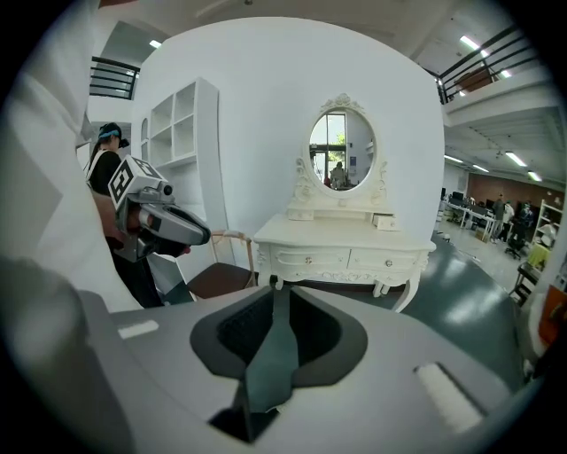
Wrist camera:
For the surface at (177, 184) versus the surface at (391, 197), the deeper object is the surface at (177, 184).
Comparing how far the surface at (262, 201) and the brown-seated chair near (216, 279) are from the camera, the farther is the surface at (262, 201).
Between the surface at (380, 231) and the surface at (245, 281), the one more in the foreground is the surface at (380, 231).
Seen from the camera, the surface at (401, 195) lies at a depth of 31.6 in.
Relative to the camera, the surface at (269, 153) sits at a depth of 36.3 in.
